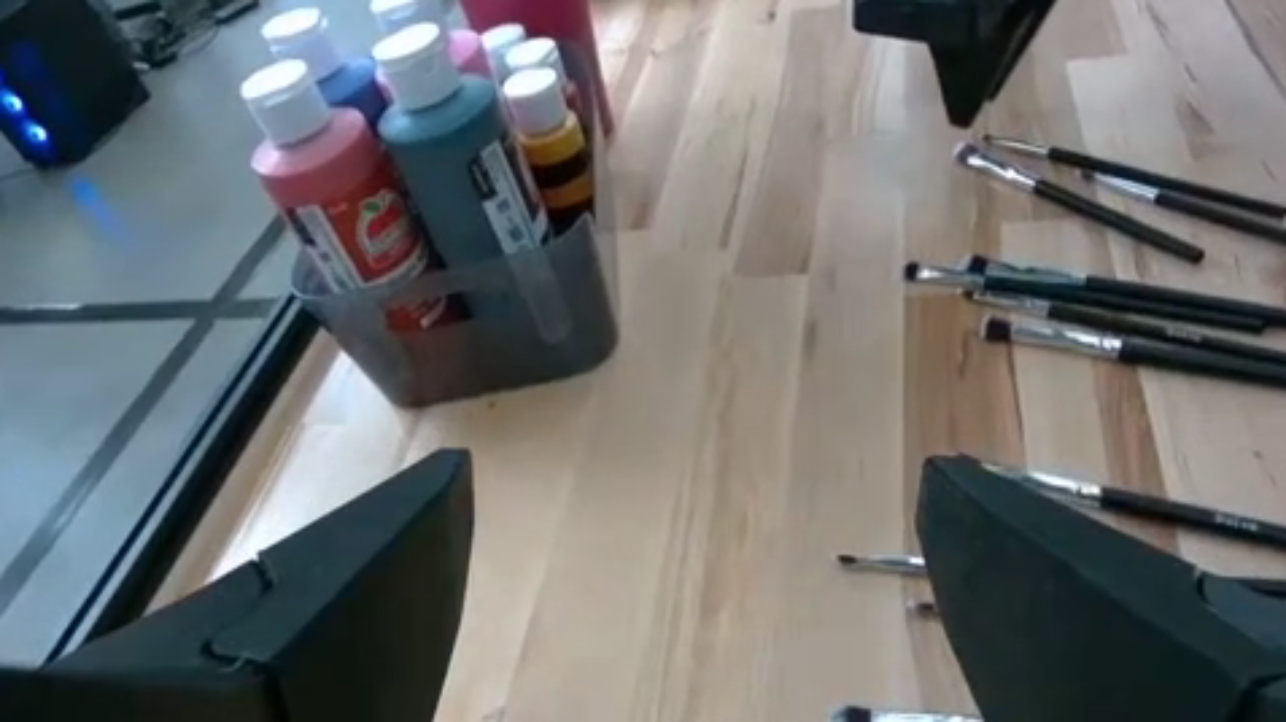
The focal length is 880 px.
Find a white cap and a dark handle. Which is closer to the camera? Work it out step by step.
White cap: at (281, 95), depth ≈ 33.1 cm
Dark handle: at (1222, 523), depth ≈ 28.5 cm
Comparison: 28.5 < 33.1
Answer: dark handle
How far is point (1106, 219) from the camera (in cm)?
39.6
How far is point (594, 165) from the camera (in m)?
0.447
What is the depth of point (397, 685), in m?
0.081
